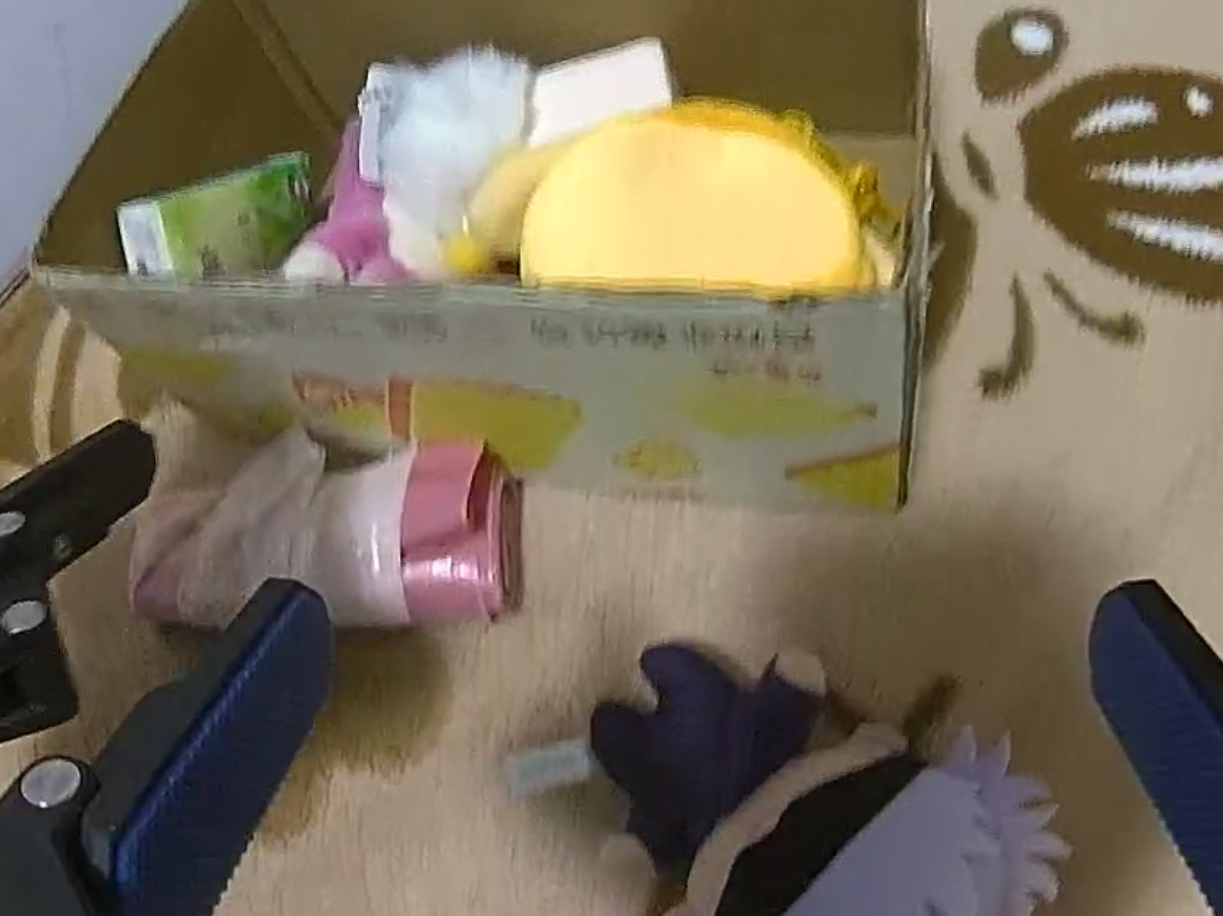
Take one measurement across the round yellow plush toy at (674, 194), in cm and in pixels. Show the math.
Actual size ≈ 8.1 cm
Endpoints: (534, 187), (867, 204)
Size in the image = √((867 - 534)² + (204 - 187)²) = 333 px
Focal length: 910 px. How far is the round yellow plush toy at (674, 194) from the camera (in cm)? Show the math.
Distance = focal length × actual size / size in the image = 910 × 8.1 / 333 = 22.1 cm
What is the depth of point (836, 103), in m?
0.302
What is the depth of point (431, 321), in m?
0.182
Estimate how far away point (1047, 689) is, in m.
0.208
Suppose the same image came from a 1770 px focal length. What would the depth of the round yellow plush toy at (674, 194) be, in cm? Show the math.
Distance = focal length × actual size / size in the image = 1770 × 8.1 / 333 = 43.1 cm
